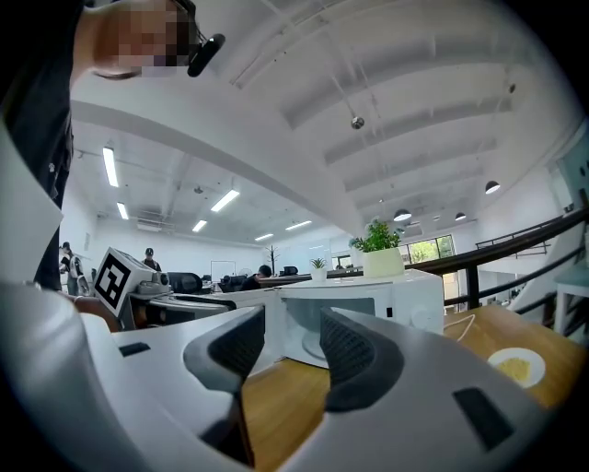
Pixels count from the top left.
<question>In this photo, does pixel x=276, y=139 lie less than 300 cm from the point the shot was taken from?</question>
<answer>yes</answer>
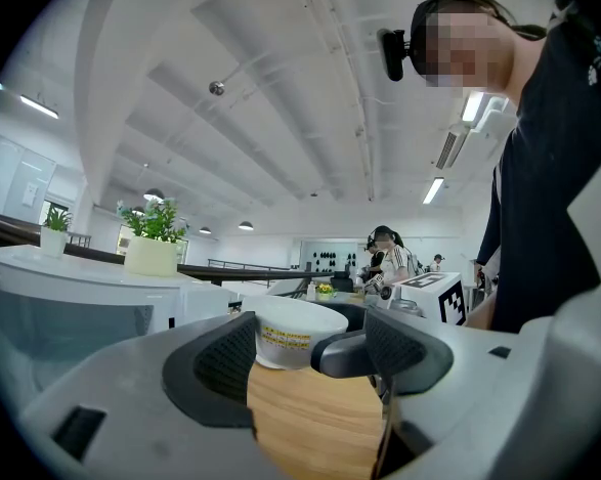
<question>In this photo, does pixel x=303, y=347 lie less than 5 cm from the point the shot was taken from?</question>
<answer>no</answer>
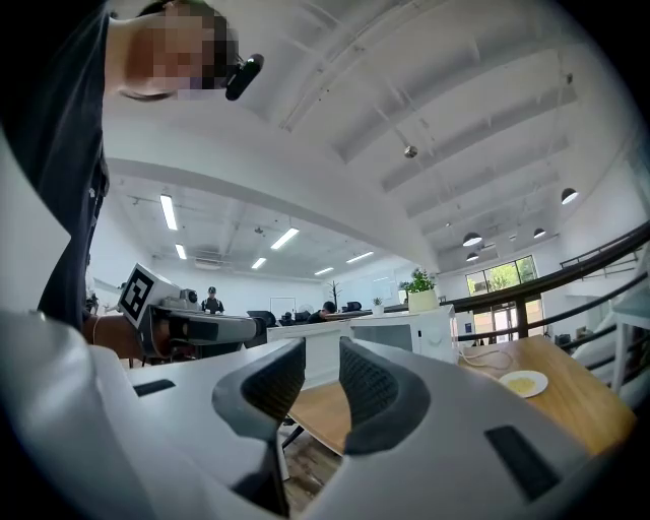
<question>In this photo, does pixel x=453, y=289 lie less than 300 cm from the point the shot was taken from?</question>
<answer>no</answer>
